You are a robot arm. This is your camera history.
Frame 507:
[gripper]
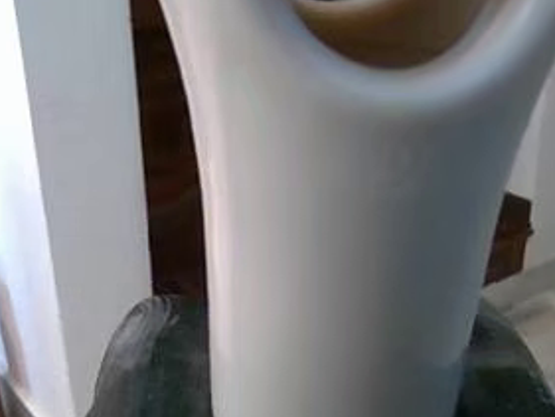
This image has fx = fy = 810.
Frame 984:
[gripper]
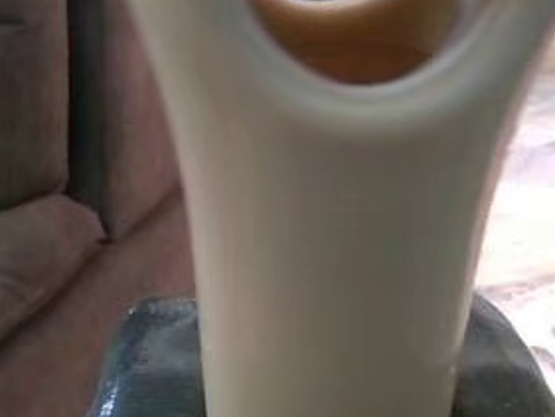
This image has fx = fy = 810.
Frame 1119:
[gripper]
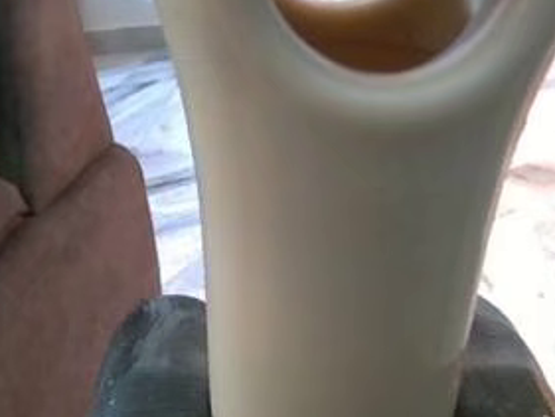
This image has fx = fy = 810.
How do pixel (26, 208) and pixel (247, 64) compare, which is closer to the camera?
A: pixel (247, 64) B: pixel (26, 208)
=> A
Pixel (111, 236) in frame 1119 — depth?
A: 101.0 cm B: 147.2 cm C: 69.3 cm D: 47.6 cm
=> A
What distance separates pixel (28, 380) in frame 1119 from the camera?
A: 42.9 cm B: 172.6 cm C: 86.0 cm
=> C
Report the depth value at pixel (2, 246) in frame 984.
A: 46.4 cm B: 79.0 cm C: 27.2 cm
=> B
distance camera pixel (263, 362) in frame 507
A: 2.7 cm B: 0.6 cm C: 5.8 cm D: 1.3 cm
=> C
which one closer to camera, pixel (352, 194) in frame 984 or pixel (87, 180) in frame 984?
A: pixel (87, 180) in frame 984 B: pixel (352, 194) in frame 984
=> B
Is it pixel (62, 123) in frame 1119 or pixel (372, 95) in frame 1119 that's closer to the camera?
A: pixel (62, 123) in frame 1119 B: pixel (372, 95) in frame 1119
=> B
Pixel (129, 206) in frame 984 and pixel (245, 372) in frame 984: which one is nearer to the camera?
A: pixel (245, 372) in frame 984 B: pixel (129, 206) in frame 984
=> A
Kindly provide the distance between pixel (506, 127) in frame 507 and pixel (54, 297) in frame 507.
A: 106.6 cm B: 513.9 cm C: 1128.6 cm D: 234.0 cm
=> A
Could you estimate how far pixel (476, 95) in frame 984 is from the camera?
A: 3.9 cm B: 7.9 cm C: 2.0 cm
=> B
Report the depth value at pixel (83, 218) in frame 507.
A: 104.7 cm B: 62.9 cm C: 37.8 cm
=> A
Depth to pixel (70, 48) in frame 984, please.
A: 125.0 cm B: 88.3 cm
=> B
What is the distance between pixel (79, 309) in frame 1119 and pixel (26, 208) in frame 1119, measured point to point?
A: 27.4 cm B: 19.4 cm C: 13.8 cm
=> C
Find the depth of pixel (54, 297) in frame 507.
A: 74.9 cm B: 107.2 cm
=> B
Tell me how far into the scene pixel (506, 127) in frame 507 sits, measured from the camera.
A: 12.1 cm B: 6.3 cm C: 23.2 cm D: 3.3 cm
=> B
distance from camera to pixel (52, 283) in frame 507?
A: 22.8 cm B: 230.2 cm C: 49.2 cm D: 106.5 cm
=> D
